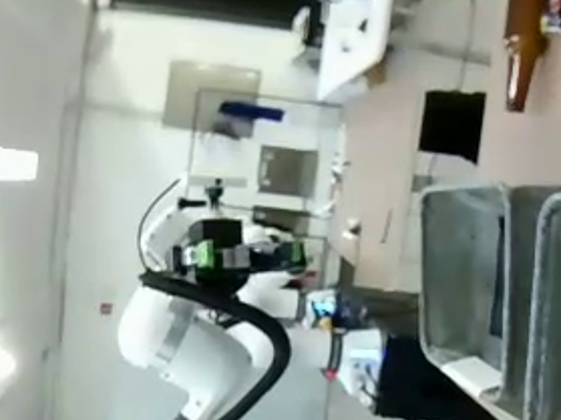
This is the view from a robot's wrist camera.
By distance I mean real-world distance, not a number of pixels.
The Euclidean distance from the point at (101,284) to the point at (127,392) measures 0.87 m.
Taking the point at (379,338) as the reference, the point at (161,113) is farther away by 3.62 m.
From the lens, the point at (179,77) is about 5.30 m away.
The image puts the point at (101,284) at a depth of 5.40 m.
